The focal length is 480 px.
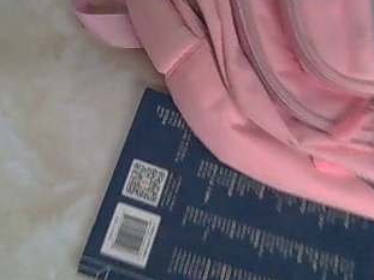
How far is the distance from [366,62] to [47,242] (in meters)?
0.228

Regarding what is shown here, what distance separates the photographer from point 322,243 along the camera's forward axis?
32.0 centimetres

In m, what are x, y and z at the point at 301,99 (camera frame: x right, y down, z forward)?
(0.071, -0.026, 0.300)

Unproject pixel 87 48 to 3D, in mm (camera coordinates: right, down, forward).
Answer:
(-73, -67, 342)

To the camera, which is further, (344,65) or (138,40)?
(138,40)

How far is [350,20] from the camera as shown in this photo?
0.950ft

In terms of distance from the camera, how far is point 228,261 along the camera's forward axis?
12.12 inches

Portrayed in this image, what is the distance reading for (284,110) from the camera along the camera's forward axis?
0.304 meters

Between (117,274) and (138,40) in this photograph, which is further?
(138,40)

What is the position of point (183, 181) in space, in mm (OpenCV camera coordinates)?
(-3, 28, 319)

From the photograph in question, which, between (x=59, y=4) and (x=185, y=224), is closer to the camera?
(x=185, y=224)

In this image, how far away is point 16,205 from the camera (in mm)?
306

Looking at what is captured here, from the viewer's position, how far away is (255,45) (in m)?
0.298

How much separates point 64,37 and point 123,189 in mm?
122

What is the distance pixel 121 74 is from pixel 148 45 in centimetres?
4.0

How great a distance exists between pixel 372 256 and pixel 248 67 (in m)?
0.150

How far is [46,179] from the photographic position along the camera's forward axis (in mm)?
313

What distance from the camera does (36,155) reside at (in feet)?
1.038

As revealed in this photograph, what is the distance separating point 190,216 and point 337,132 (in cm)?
10.7

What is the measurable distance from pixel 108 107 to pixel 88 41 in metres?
0.054

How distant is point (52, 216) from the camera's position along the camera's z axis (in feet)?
1.008
